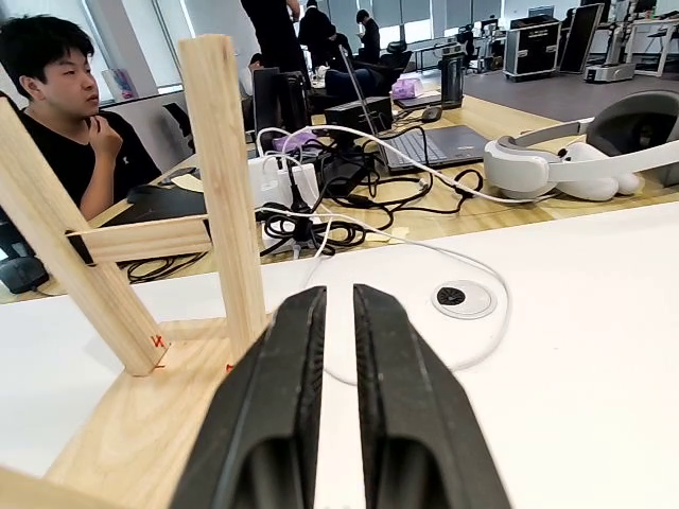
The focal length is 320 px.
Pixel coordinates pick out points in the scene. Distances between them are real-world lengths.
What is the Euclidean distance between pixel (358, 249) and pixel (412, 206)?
roughly 15.8 cm

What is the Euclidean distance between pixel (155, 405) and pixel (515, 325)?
roughly 31.4 cm

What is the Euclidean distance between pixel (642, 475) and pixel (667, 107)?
roughly 51.6 cm

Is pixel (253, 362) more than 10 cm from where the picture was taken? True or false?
false

